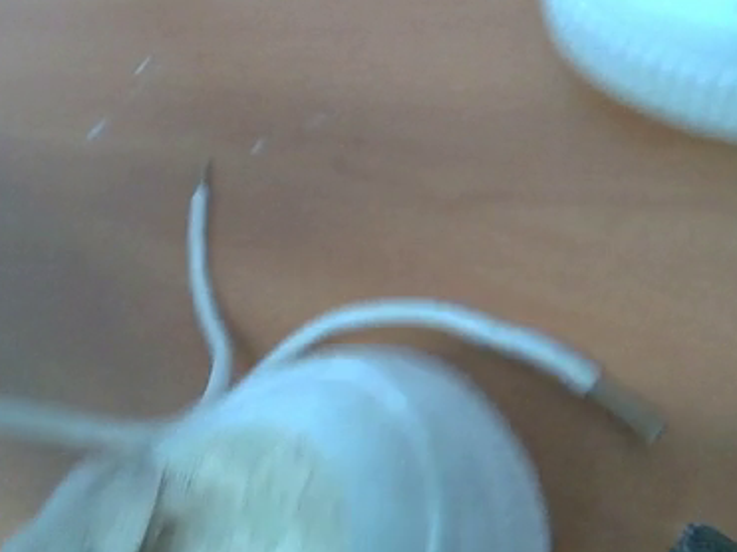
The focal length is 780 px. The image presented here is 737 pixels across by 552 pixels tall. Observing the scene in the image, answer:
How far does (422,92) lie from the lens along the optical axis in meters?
0.276

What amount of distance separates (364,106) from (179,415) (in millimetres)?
128

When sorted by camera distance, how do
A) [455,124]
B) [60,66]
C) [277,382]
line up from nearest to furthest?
[277,382]
[455,124]
[60,66]

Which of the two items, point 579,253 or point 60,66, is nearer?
point 579,253

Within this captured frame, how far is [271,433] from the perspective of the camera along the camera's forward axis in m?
0.162

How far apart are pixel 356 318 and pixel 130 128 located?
0.554 ft

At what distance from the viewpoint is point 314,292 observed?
0.808 feet

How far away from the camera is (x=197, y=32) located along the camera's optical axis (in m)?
0.362

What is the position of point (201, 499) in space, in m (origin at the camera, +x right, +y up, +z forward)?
(-0.037, -0.050, 0.171)

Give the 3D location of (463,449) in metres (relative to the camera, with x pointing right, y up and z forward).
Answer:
(0.018, -0.034, 0.153)

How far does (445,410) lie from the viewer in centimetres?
15.8

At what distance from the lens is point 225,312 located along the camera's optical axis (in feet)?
0.844

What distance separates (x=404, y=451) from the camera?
0.148 meters

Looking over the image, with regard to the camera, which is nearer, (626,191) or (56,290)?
(626,191)

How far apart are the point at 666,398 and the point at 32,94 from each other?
13.69 inches

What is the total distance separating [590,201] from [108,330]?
17.1 centimetres

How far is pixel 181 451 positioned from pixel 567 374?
9.6cm

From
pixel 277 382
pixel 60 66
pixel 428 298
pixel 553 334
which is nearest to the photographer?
pixel 277 382

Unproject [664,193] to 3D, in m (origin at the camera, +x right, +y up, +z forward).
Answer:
(0.080, 0.022, 0.215)

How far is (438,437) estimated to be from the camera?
15.1 centimetres

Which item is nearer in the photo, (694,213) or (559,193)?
(694,213)

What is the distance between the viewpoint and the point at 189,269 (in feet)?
0.904

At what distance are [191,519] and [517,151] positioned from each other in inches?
5.73
